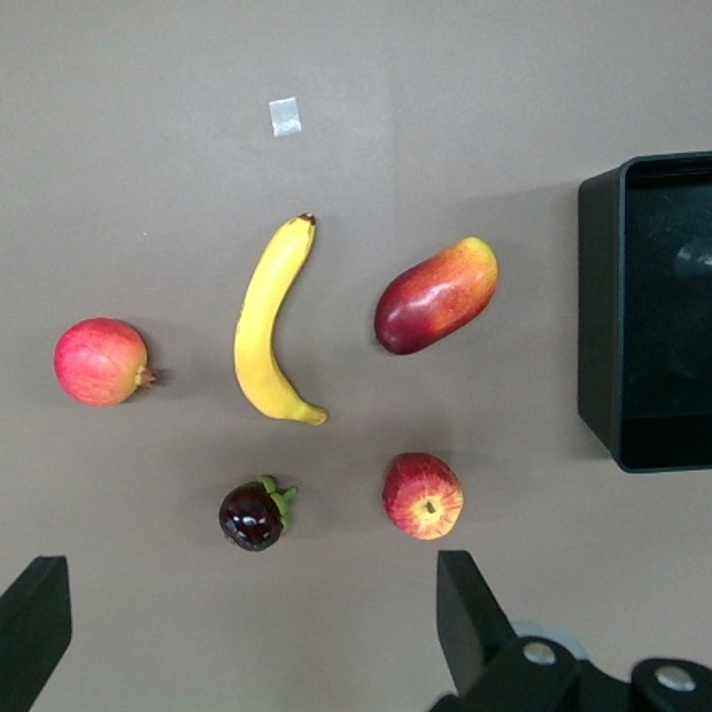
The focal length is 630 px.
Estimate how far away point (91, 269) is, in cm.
57.2
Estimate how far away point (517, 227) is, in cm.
54.8
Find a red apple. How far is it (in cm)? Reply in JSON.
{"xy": [422, 493], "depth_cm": 53.5}
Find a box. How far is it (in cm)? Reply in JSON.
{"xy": [690, 237], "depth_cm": 54.1}
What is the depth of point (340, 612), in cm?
62.2
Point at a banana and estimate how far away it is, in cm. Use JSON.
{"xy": [264, 382], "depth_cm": 55.2}
